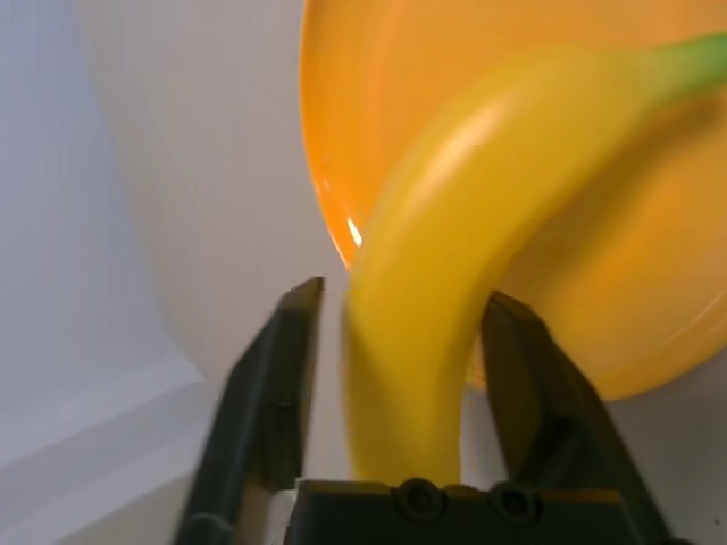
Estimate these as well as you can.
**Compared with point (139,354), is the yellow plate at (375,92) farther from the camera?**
No.

